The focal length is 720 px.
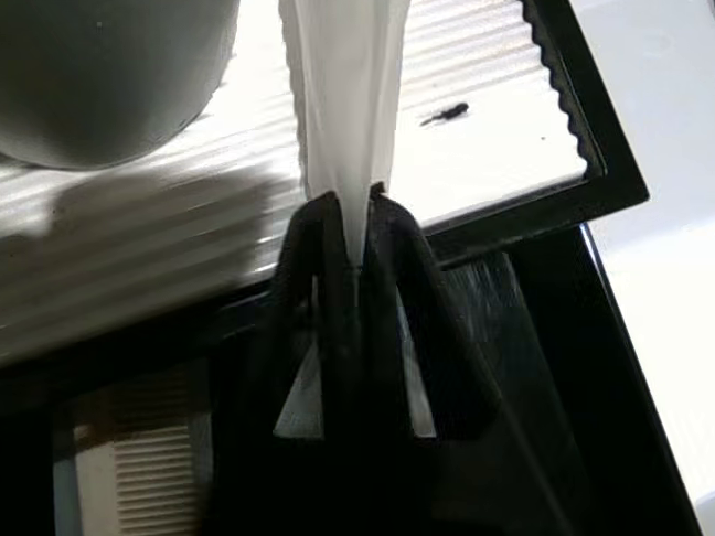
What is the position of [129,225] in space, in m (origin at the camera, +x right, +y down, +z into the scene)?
(-0.043, -0.008, 0.130)

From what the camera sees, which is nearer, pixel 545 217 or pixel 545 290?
pixel 545 217

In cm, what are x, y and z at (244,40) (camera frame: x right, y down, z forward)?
(-2.1, -4.3, 13.2)

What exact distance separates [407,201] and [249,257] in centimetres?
3.2

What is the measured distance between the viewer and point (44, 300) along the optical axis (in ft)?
0.41

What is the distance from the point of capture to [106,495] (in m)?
0.17

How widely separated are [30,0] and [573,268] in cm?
12.6

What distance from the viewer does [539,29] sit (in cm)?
14.7

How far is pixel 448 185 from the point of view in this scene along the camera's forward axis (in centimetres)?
14.0

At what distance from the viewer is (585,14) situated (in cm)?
37.8

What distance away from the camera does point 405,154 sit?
0.14 metres

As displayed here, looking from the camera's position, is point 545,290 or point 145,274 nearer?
point 145,274

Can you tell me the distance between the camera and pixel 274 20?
0.13m

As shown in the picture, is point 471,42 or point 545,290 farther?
point 545,290

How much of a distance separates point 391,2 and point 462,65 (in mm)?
19

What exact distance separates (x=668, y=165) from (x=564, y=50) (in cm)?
25.8

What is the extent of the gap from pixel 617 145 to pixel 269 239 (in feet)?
0.23

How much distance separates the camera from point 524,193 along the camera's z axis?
143 mm

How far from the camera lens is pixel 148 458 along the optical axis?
171 mm

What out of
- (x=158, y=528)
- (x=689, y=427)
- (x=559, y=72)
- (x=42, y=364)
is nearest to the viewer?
(x=42, y=364)

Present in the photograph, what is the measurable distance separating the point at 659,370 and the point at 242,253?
11.03 inches

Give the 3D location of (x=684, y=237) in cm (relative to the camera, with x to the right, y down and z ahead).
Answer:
(16.1, -1.5, 37.2)

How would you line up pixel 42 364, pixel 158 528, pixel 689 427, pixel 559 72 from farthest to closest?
pixel 689 427 > pixel 158 528 > pixel 559 72 > pixel 42 364
